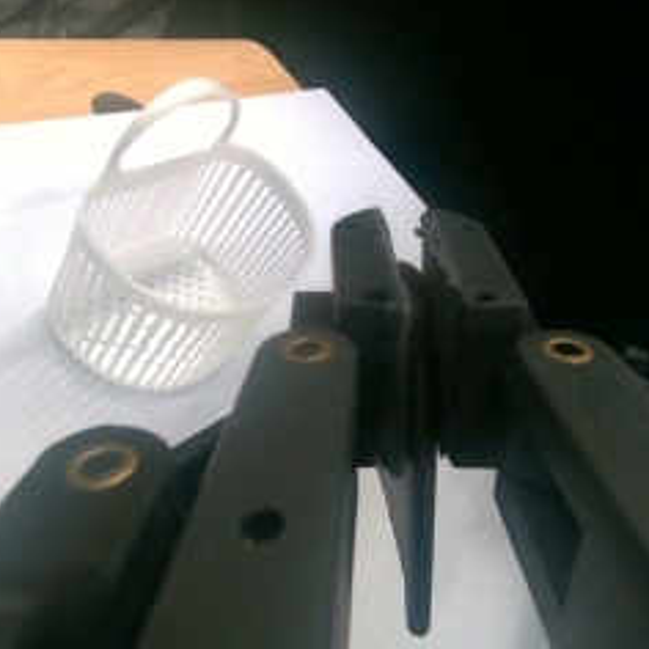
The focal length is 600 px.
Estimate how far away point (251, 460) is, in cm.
6.1
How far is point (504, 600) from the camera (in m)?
0.402
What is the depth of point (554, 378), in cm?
7.4
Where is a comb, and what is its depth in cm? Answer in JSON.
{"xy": [411, 526], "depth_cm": 10.5}
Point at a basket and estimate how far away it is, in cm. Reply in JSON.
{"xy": [180, 265], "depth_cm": 39.7}
